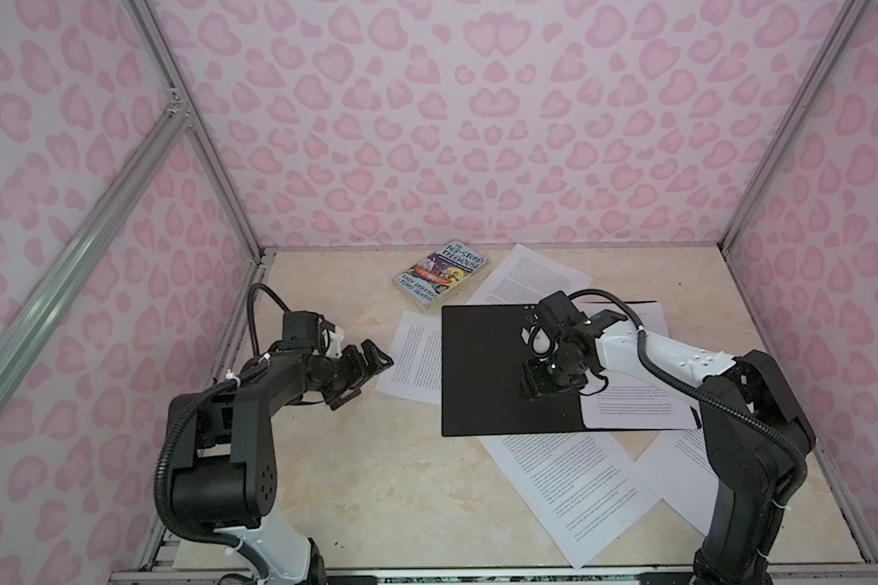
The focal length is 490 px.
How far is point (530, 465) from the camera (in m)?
0.88
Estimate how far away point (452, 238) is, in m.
1.24
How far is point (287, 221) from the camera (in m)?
1.21
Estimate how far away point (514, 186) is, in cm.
113.8
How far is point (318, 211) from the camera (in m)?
1.19
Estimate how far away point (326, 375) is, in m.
0.82
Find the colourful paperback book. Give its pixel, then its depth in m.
(443, 269), 1.155 m
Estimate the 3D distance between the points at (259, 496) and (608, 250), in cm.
98.3
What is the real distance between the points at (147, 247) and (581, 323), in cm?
76.2
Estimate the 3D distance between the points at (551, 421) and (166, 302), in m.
0.77
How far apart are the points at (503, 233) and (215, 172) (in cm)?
66.6
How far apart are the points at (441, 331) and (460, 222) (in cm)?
29.9
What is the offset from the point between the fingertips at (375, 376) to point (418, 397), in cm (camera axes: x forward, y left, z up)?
1.5, -8.2, -4.5
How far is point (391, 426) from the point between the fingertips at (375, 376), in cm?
10.1
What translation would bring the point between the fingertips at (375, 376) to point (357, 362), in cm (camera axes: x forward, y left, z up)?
-10.2, 1.2, 4.1
